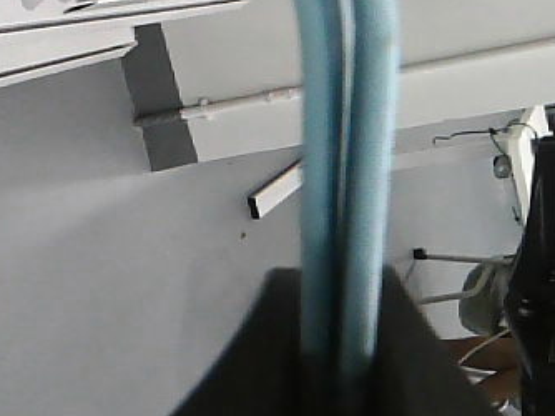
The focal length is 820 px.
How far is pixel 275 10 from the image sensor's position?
1472 mm

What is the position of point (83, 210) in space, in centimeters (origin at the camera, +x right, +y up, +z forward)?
(-34.0, -0.2, 149.2)

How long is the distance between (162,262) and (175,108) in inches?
12.24

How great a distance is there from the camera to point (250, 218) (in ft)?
6.682

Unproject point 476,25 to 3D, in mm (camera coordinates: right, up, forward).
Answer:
(341, 311, 1367)

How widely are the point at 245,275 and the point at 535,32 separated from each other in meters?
0.944

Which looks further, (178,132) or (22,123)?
(178,132)

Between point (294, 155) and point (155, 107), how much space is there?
0.685 meters

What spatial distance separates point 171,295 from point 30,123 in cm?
49.1

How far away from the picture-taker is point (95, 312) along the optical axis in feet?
4.922

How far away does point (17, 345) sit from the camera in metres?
1.332

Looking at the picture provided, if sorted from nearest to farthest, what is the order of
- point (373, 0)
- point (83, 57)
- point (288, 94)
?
1. point (373, 0)
2. point (83, 57)
3. point (288, 94)

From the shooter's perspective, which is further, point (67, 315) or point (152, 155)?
point (152, 155)

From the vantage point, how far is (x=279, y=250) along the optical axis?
2.173m

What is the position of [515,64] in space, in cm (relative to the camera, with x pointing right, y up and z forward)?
(40.7, 24.4, 136.1)

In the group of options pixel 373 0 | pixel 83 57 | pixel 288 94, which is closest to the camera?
pixel 373 0

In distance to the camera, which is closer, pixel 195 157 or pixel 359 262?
pixel 359 262

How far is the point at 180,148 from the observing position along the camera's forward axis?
164.0 cm

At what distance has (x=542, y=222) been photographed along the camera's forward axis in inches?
15.73

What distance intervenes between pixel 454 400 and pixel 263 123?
1.493m

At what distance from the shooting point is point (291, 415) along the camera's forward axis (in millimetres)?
82

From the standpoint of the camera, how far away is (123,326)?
1.565 m

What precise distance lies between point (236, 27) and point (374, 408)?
146.7cm
